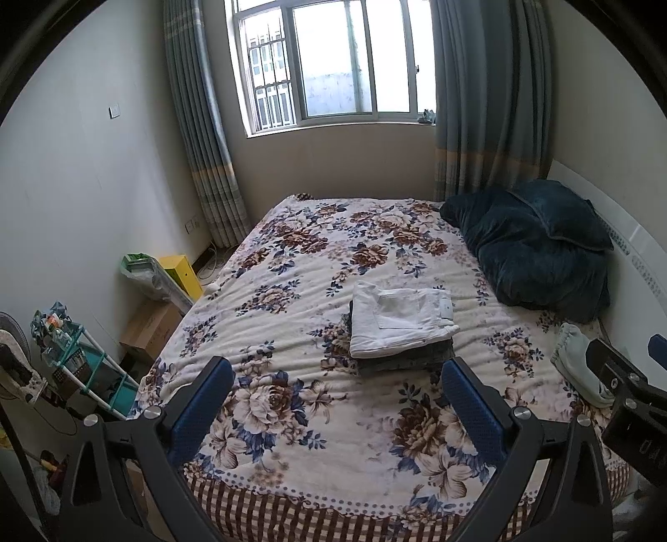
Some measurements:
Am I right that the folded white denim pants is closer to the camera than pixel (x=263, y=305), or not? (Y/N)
Y
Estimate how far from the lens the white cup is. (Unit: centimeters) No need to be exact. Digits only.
not in frame
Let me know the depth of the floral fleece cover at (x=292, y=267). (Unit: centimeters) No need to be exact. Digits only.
112
